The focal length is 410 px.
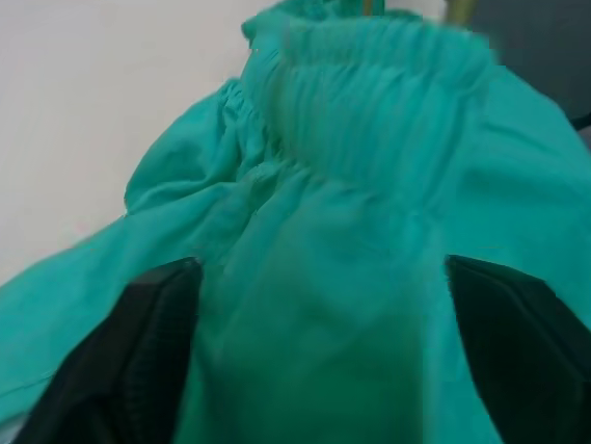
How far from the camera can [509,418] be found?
2.92 inches

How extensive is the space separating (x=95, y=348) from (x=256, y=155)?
0.094 meters

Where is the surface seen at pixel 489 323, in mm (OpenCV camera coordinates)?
(39, 21, 82)

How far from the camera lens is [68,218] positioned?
192 mm

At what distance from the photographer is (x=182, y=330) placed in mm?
82

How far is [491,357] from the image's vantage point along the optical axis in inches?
3.18

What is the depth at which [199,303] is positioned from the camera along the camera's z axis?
10.1cm

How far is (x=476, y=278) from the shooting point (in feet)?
0.286

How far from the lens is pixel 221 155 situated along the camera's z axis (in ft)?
0.503

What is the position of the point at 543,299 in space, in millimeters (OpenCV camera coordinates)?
(45, 14, 73)

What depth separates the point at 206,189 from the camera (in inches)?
5.53

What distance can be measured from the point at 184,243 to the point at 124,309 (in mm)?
59

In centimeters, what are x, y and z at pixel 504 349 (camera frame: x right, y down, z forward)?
(4.0, 2.4, 7.7)

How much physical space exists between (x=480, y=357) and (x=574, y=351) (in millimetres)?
24

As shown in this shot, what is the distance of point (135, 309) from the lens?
72 mm
